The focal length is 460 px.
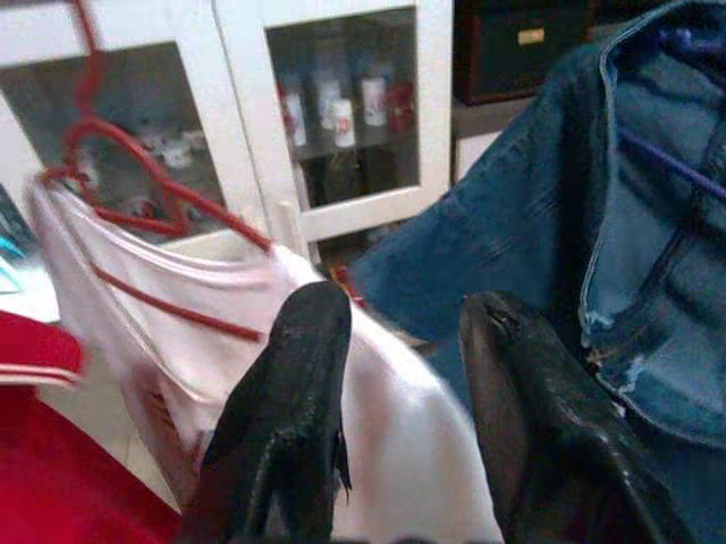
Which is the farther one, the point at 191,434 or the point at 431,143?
the point at 431,143

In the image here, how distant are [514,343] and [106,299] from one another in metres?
0.341

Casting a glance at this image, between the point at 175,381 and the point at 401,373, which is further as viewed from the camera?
the point at 175,381

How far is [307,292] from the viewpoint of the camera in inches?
3.63

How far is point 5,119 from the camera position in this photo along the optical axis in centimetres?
62.5

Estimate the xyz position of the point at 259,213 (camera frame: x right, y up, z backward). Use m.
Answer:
(-0.191, 0.105, -0.802)

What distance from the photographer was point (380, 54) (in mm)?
768

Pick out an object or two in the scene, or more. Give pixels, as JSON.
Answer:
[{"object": "red hanger", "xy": [126, 171]}]

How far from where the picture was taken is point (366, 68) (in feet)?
2.561

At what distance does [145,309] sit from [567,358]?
0.317 m

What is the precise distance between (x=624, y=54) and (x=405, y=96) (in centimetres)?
61.0

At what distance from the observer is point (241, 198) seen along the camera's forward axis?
0.777 m

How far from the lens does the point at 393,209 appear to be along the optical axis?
894mm

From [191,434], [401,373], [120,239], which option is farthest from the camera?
[191,434]

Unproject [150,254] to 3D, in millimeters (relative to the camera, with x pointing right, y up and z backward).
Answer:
(-136, 12, -286)

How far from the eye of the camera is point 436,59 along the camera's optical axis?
0.772 metres

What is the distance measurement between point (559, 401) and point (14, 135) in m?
0.807

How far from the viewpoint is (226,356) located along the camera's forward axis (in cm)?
30.9
